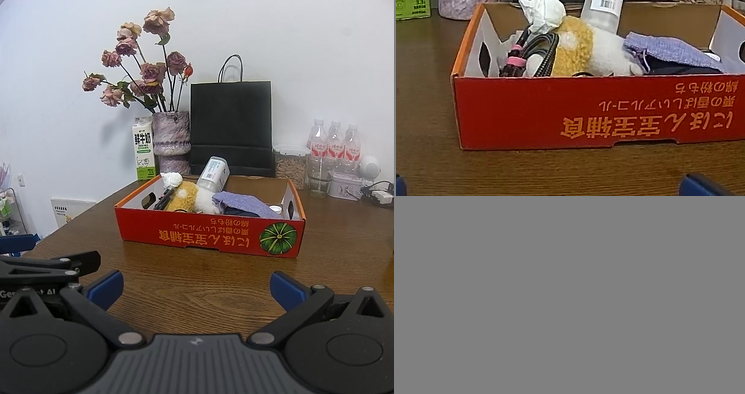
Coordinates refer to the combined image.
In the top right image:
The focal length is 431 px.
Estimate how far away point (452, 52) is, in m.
0.586
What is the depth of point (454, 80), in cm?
33.6
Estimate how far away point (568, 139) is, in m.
0.361
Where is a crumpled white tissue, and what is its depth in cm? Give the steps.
Position in the image: (543, 11)
Endpoints: (526, 18), (563, 5)
Size in the image = sqrt((563 - 526)^2 + (18 - 5)^2) = 39 px
Physical size ≈ 3.9 cm
Distance from the camera = focal length * physical size / size in the image = 431 * 3.9 / 39 = 43.1 cm
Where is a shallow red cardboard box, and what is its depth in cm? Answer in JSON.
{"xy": [627, 109], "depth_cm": 34.9}
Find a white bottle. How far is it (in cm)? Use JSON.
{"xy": [603, 0], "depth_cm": 47.0}
